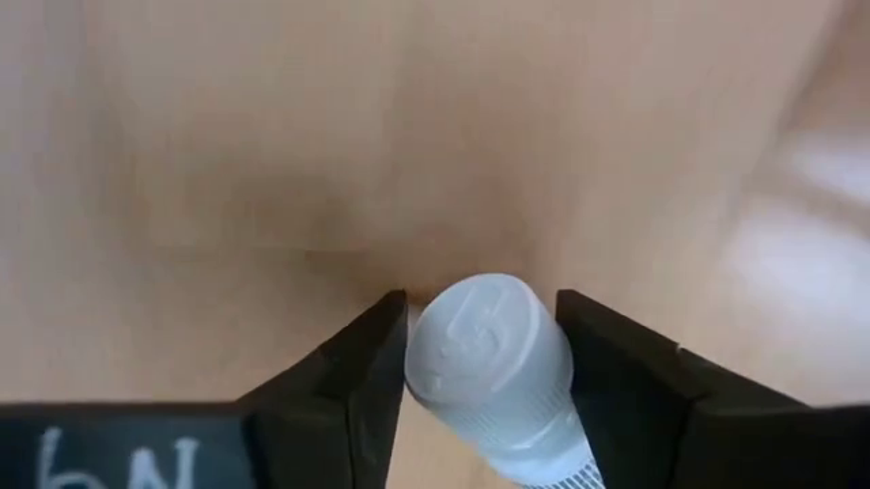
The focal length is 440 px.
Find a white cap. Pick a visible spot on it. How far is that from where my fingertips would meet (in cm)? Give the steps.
Where the fingertips would meet: at (475, 320), depth ~ 10.9 cm
White cap: at (487, 360), depth ~ 8.4 cm
Forward = object depth - fingertip depth = 8.4 - 10.9 = -2.5 cm
Right of the fingertips ~ 0.0 cm
Down from the fingertips ~ 0.3 cm
Distance = sqrt(forward**2 + right**2 + down**2) = sqrt((-2.5)**2 + 0.0**2 + 0.3**2) = 2.5 cm
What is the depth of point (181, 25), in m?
0.07
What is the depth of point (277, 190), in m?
0.09
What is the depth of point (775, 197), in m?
0.12
